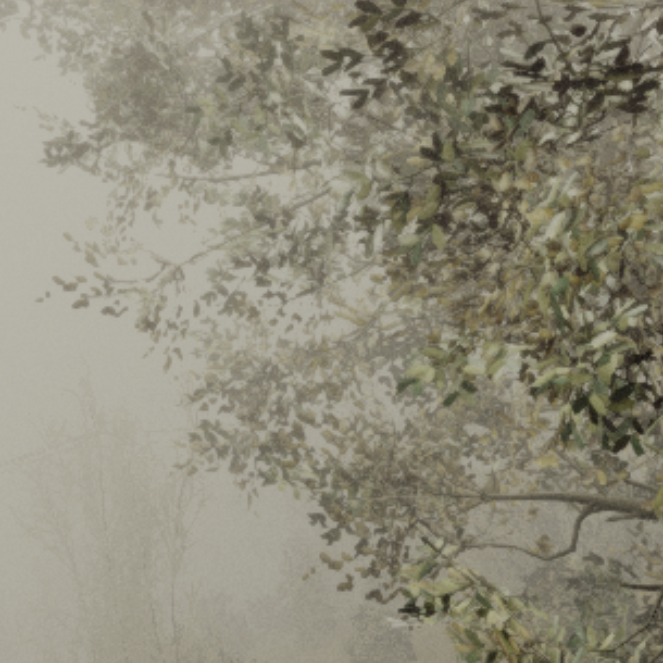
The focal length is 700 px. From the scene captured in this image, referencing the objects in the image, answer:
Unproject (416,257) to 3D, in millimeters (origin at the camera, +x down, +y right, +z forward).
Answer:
(-486, 477, 4377)

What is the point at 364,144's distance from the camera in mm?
7032

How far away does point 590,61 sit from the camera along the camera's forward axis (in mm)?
3496

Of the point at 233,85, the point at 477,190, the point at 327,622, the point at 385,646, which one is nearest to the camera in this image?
the point at 477,190

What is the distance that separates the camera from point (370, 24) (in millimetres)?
3612

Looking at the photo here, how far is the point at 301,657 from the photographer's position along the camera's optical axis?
33560mm

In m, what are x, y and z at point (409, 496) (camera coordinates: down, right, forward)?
(1.74, 0.77, 8.69)

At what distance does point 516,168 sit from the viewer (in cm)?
381

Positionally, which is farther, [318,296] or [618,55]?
[318,296]

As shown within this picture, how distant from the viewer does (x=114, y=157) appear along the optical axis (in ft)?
25.3

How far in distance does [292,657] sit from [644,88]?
3411 centimetres

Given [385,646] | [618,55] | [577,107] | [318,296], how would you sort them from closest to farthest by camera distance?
[618,55]
[577,107]
[318,296]
[385,646]

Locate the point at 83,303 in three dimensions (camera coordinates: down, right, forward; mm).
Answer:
(-284, -2408, 6484)

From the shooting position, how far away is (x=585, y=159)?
3221 mm

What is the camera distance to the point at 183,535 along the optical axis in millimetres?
20507

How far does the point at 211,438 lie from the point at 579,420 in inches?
268

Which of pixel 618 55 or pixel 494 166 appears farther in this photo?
pixel 494 166

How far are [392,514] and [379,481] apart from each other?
0.77 meters

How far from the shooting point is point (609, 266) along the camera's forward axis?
394cm

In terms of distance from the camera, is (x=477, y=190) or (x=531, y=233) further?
(x=477, y=190)

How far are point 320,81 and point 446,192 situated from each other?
8.27 feet
